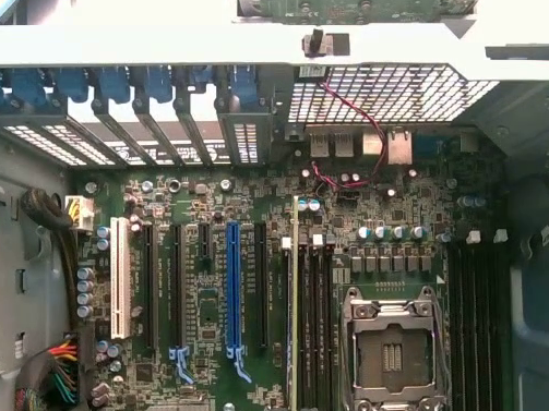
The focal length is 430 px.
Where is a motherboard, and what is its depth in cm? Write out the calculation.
Location: (248, 292)
Opposite edges: (94, 330), (508, 314)
Size in the image = sqrt((508 - 94)**2 + (330 - 314)**2) = 414 px
Physical size ~ 30.9 cm
Depth = focal length * physical size / size in the image = 430 * 30.9 / 414 = 32.1 cm
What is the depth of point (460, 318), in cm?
31.8
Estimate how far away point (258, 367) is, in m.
0.32
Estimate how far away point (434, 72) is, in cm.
21.6
